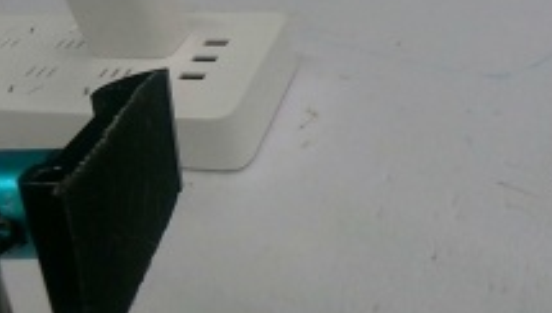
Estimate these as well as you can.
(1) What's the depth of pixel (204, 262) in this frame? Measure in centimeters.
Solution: 21.1 cm
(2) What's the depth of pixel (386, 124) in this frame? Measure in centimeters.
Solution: 24.9 cm
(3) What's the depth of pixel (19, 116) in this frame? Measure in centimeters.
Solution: 26.0 cm
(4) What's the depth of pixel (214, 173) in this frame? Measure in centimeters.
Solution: 24.6 cm
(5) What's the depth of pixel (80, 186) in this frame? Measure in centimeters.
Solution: 7.9 cm
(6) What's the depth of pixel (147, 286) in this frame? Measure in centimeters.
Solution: 20.8 cm
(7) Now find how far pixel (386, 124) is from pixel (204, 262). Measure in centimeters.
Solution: 10.1 cm
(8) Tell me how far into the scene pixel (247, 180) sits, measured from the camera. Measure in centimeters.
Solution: 23.9 cm
